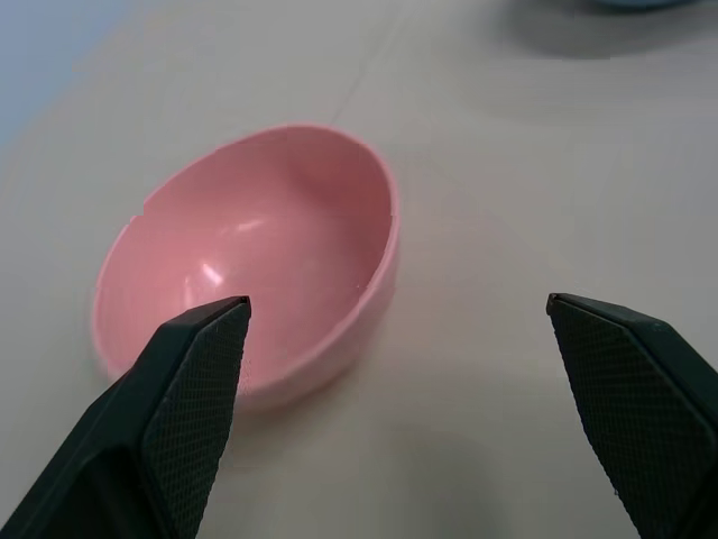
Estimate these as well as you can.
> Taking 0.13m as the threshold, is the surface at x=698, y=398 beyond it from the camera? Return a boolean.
False
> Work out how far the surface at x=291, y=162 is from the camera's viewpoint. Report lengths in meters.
0.241
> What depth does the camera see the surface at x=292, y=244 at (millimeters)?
249
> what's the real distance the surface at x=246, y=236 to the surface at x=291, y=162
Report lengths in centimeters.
5.2
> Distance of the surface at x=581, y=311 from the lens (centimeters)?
8.8
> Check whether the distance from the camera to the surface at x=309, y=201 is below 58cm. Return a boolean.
True
